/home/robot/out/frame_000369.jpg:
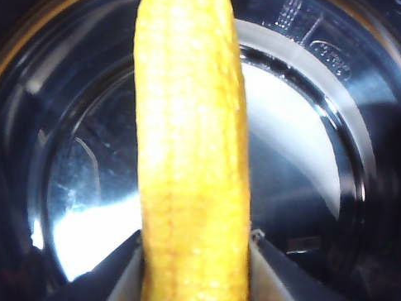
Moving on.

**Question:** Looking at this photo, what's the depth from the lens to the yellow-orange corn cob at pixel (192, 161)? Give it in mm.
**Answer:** Depth: 105 millimetres.

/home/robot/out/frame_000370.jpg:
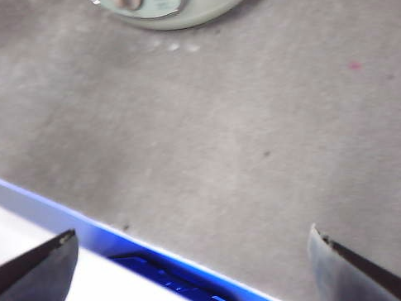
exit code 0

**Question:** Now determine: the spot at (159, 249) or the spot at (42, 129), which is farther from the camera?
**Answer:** The more distant is the spot at (42, 129).

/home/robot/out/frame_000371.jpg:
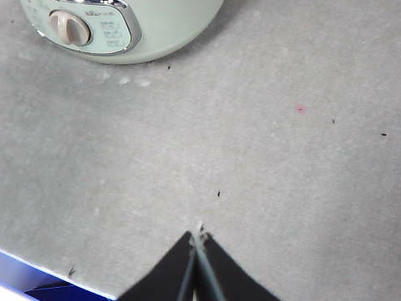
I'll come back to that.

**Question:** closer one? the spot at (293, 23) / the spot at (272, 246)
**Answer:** The nearer one is the spot at (272, 246).

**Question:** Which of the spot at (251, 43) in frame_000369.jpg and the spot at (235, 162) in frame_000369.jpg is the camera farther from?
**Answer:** That's the spot at (251, 43) in frame_000369.jpg.

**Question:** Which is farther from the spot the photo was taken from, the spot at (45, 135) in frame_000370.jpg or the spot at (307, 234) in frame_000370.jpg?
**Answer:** The spot at (45, 135) in frame_000370.jpg is further away.

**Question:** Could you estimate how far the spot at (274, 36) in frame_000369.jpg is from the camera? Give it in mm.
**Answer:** Roughly 172 millimetres.

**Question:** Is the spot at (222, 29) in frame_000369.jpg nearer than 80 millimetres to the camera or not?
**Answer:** no

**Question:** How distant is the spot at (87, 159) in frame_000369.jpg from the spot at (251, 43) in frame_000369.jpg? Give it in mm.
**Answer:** Somewhere around 95 millimetres.

